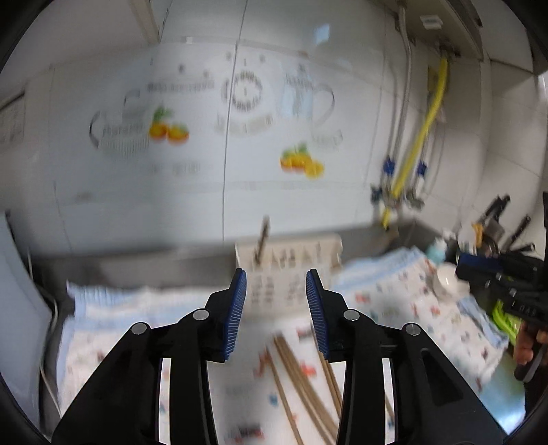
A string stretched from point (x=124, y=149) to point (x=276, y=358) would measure 410 mm.
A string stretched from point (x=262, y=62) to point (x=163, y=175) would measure 240 mm.
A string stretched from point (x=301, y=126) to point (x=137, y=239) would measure 357 mm.
